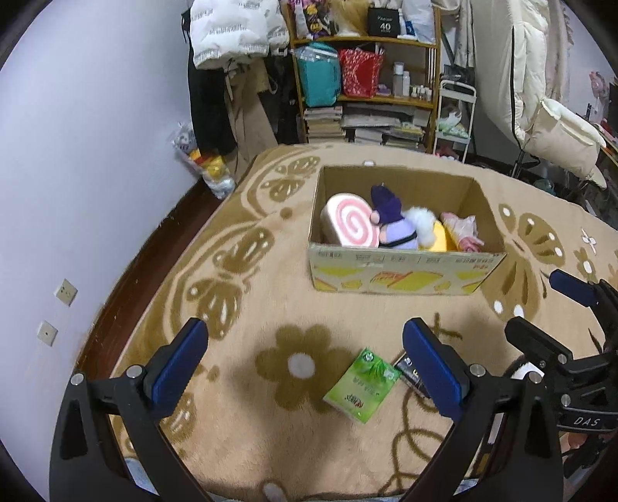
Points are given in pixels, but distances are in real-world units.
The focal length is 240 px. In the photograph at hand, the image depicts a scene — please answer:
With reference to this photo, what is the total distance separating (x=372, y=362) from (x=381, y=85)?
4.281ft

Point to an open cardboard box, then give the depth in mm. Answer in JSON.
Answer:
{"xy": [406, 270], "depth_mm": 259}

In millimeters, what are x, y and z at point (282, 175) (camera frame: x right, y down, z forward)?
(-55, -184, 552)

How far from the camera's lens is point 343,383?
21.9 cm

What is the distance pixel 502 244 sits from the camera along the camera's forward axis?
0.217 metres

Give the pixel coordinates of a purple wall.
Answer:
(77, 154)

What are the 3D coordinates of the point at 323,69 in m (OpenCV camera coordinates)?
(0.080, -0.811, 0.831)

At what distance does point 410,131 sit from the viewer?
1.035 m

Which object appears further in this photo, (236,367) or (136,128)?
(136,128)

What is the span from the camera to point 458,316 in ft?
0.915

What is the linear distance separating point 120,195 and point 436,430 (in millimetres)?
1230

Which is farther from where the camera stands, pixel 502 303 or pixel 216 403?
pixel 502 303

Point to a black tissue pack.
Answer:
(411, 372)

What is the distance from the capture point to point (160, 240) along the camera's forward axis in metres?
1.073

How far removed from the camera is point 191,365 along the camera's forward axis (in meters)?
0.083

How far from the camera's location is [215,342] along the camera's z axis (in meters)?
0.300

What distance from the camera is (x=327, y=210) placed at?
0.865 feet

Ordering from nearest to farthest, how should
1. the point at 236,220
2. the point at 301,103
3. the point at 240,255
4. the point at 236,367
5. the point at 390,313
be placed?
1. the point at 236,367
2. the point at 390,313
3. the point at 240,255
4. the point at 236,220
5. the point at 301,103

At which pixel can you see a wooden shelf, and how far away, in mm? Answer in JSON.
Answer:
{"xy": [402, 101], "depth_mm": 923}

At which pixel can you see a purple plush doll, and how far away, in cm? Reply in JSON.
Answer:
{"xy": [393, 228], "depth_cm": 25.9}

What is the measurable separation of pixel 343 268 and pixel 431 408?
8.20 inches

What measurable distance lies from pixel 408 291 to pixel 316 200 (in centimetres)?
17.4

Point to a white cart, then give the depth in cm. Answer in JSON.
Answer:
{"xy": [454, 115], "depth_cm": 89.1}
